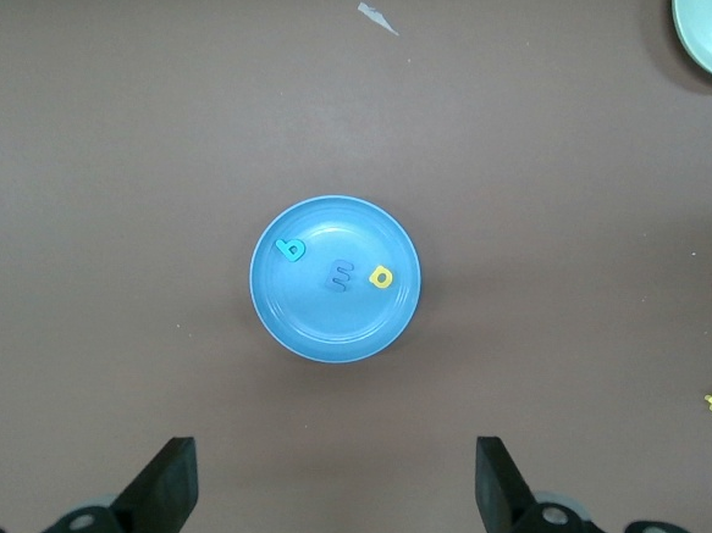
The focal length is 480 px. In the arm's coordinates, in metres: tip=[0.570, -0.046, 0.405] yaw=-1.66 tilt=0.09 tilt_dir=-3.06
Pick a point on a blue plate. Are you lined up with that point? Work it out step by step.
Blue plate: pixel (335, 270)
Where the gripper would land: (353, 259)
Error right in the picture ~ -0.022 m
Error up in the picture ~ -0.012 m
Picture right, in the arm's axes = (cos(yaw), sin(yaw)) = (cos(-1.66), sin(-1.66)) = (-0.089, -0.996)
Picture up, in the arm's axes = (-sin(yaw), cos(yaw)) = (0.996, -0.089)
Move = error right * picture right + error up * picture up = -0.022 * (-0.089, -0.996) + (-0.012) * (0.996, -0.089) = (-0.010, 0.023) m
Target = tip + move = (0.570, -0.046) + (-0.010, 0.023) = (0.560, -0.023) m
Distance to move = sqrt((-0.010)**2 + 0.023**2) = 0.025 m
Lined up (within 0.02 m)? 0.025 >= 0.02, so no
